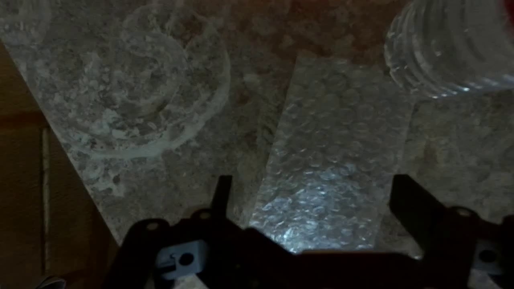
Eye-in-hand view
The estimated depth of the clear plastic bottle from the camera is 138 mm.
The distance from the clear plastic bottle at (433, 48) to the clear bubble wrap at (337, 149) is 76 mm.
